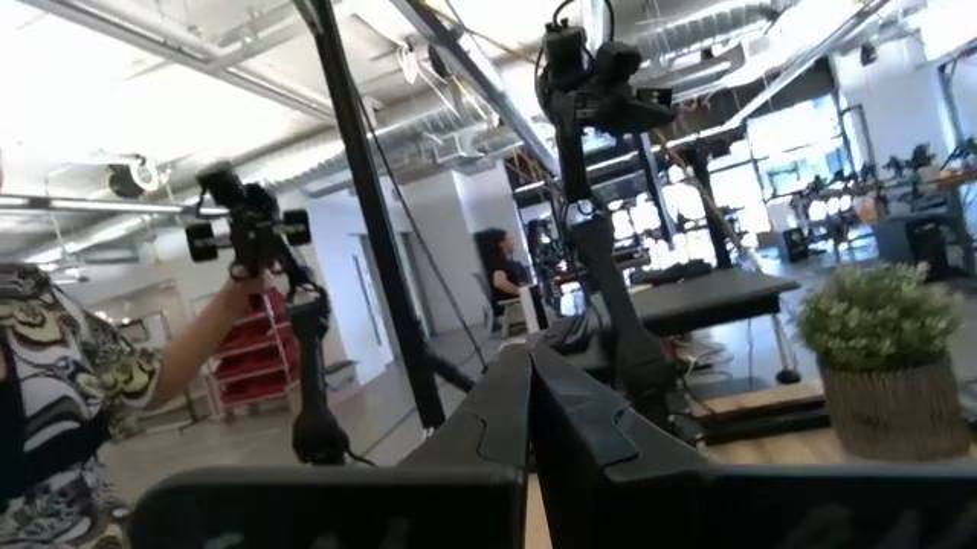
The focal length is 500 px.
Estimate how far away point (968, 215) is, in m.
3.719
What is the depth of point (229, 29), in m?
2.779
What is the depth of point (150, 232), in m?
5.277
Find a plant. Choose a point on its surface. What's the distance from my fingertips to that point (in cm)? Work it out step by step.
Where the fingertips would meet: at (533, 363), depth ≈ 10.9 cm
Plant: at (877, 321), depth ≈ 56.7 cm
Forward = object depth - fingertip depth = 56.7 - 10.9 = 45.8 cm
Right of the fingertips ≈ 44.2 cm
Down from the fingertips ≈ 3.0 cm
Straight-line distance = √(forward² + right² + down²) = √(45.8² + 44.2² + 3.0²) = 63.7 cm
